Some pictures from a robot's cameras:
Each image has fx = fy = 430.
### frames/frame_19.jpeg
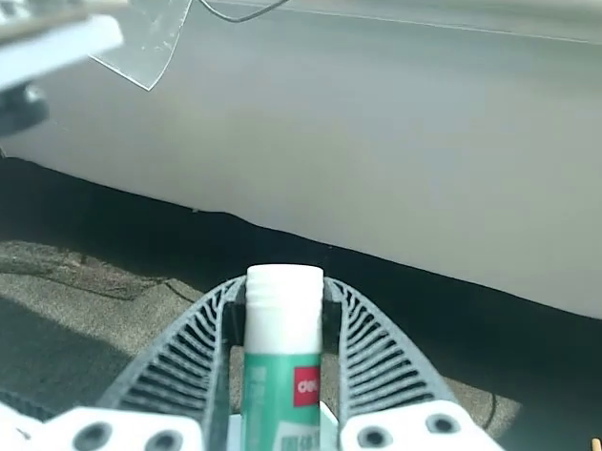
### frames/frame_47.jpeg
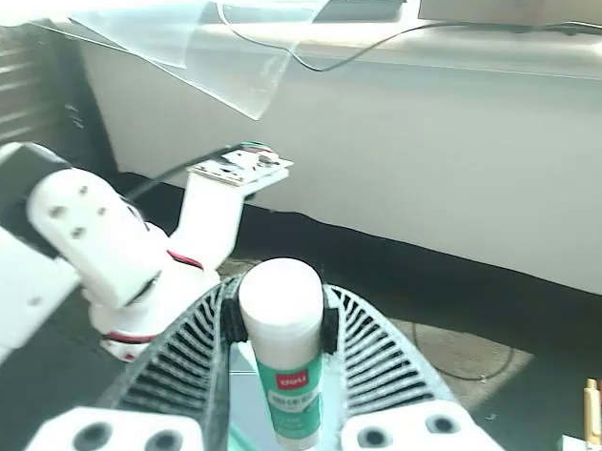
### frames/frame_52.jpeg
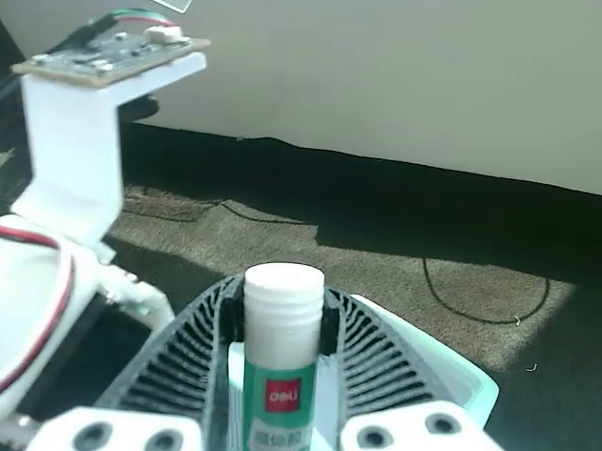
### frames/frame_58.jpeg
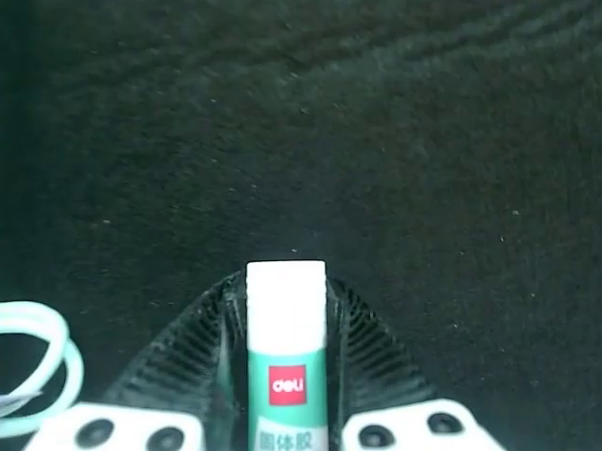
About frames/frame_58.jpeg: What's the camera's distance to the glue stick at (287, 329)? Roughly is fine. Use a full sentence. The glue stick at (287, 329) sits 11 centimetres from the camera.
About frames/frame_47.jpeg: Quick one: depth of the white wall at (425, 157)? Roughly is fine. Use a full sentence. Relative to the camera, the white wall at (425, 157) sits at a depth of 51 centimetres.
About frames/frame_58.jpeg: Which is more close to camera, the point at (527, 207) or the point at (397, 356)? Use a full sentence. Of the point at (527, 207) and the point at (397, 356), the shallower in depth is the point at (397, 356).
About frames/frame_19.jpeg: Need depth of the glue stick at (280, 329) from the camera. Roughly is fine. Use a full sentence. From where the picture was taken, the glue stick at (280, 329) is about 11 centimetres away.
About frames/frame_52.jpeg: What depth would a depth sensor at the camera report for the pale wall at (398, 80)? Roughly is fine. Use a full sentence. Along the camera's viewing axis, the pale wall at (398, 80) is 41 centimetres out.
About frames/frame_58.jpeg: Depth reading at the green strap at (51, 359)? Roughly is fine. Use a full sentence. The camera is separated from the green strap at (51, 359) by 17 centimetres.
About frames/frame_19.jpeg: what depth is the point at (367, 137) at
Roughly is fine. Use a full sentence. Seen from the camera, the point at (367, 137) lies at a depth of 39 centimetres.
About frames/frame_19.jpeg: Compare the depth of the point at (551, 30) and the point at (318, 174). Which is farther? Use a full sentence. Between the point at (551, 30) and the point at (318, 174), the one lying at greater depth is the point at (318, 174).
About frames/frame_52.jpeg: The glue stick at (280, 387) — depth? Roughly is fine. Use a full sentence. The scene depth at the glue stick at (280, 387) is 11 centimetres.
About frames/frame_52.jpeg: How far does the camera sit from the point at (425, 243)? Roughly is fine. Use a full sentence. The z-distance from the camera to the point at (425, 243) is 41 centimetres.
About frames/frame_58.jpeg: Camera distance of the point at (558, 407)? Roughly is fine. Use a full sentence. In camera coordinates, the point at (558, 407) has a depth of 19 centimetres.
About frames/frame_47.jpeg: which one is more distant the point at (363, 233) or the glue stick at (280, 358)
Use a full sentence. Comparing the point at (363, 233) with the glue stick at (280, 358), the object at greater depth is the point at (363, 233).
